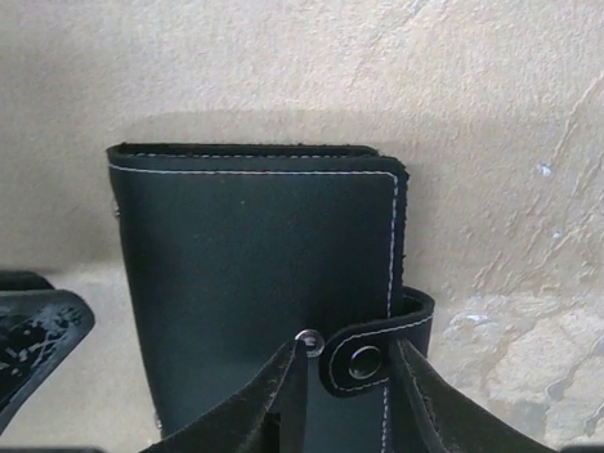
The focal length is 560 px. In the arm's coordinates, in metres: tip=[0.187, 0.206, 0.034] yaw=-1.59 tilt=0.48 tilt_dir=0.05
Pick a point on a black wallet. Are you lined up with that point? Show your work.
Black wallet: pixel (260, 225)
Where the gripper would land: (347, 347)
Offset right in the image ~ -0.023 m
Offset up in the image ~ 0.033 m
Image right, in the arm's axes = (cos(yaw), sin(yaw)) = (cos(-1.59), sin(-1.59)) = (-0.019, -1.000)
Image up, in the arm's axes = (-sin(yaw), cos(yaw)) = (1.000, -0.019)
Move = offset right * image right + offset up * image up = -0.023 * (-0.019, -1.000) + 0.033 * (1.000, -0.019) = (0.033, 0.022) m
Target = tip + move = (0.187, 0.206) + (0.033, 0.022) = (0.220, 0.228) m
Length of the move = sqrt(0.033**2 + 0.022**2) = 0.040 m
Lined up (within 0.02 m)? 0.040 >= 0.02, so no
